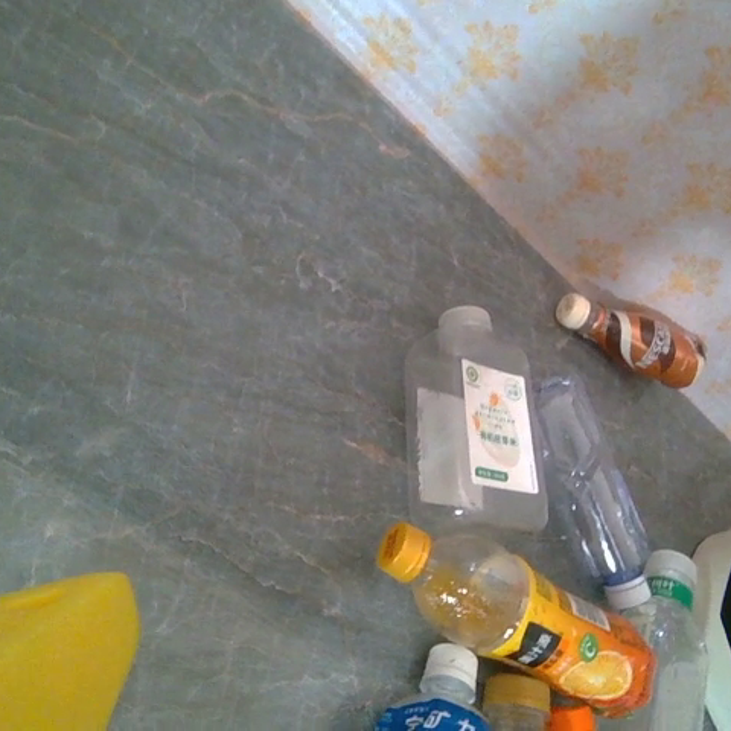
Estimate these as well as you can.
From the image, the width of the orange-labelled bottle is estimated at 6 centimetres.
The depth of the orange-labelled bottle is 34 centimetres.
